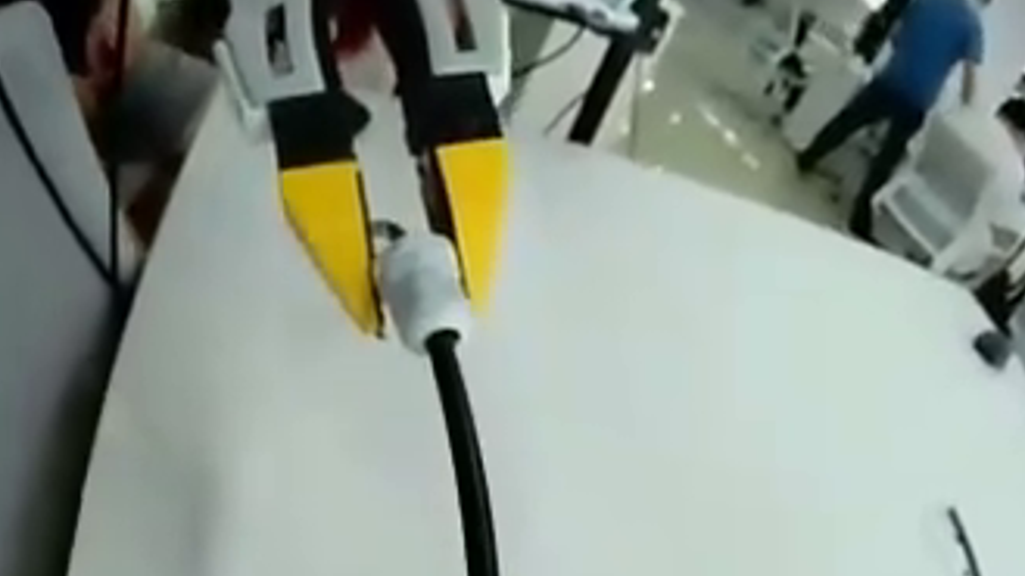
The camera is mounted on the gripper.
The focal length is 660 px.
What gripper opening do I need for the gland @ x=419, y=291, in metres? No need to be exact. 0.02 m
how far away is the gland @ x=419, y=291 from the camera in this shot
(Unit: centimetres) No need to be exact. 16 cm
